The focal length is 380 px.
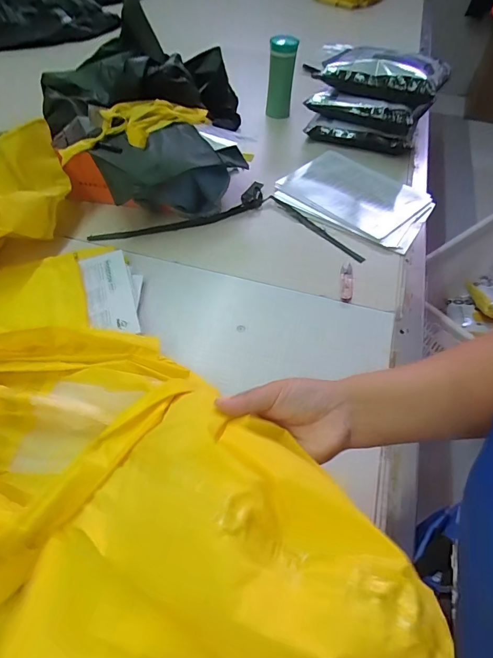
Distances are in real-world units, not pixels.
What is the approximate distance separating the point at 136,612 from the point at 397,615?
0.516 ft

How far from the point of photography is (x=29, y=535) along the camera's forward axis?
322mm

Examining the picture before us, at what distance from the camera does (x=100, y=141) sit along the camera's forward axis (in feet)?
2.551

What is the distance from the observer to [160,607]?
23.4 cm

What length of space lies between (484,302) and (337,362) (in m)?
1.657

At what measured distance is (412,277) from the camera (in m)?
0.747

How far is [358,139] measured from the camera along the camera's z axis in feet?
3.453

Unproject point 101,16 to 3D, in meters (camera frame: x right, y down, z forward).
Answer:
(-0.563, -1.214, 1.479)

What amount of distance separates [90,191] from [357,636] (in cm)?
87.8

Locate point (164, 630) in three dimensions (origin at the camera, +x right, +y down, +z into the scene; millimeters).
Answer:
(-50, 184, 231)

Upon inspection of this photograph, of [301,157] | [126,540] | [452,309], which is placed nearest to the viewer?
[126,540]

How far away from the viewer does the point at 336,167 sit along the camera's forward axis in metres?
1.022

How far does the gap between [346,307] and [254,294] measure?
16.7 cm

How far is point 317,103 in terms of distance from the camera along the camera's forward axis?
1037 mm

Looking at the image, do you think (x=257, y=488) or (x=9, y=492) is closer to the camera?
(x=257, y=488)

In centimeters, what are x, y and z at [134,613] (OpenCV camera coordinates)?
(-7.1, 18.1, 24.0)

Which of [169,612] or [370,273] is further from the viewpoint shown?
[370,273]

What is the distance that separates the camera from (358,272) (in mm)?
770

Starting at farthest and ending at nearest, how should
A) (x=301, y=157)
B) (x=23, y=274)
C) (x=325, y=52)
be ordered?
(x=325, y=52)
(x=301, y=157)
(x=23, y=274)

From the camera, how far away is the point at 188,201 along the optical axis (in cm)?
78.4

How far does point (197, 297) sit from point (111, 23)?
55.03 inches

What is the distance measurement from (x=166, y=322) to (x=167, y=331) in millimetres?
16

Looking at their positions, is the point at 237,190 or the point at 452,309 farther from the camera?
the point at 452,309
